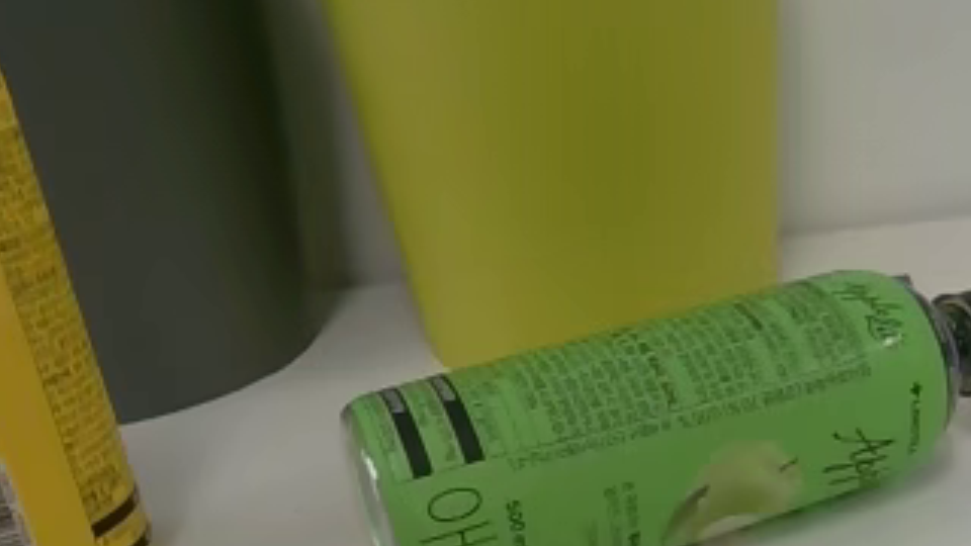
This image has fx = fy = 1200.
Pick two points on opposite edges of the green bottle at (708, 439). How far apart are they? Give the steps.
Physical size ≈ 6.0 cm
Edges: (674, 316), (733, 530)
Size in the image = √((733 - 674)² + (530 - 316)²) = 222 px
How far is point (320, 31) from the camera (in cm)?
56.9
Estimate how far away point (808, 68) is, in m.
0.59
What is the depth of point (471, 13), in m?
0.41
